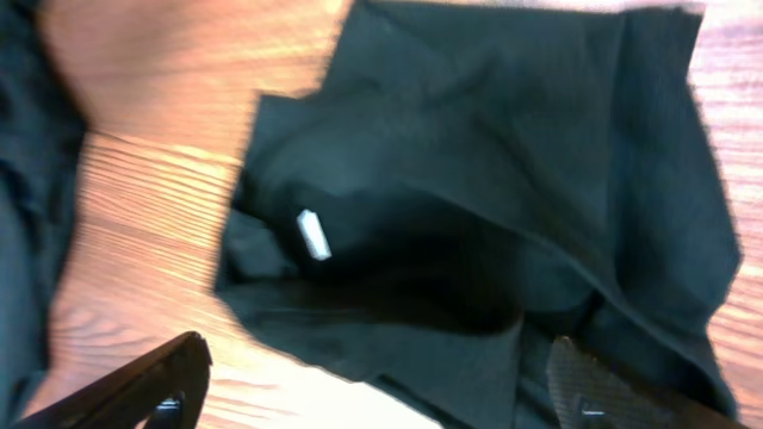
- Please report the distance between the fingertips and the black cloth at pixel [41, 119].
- 35.1 cm
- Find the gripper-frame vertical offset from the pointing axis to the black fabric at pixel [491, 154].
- 1.2 cm up
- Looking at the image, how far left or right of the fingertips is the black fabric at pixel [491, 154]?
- 6.2 cm right
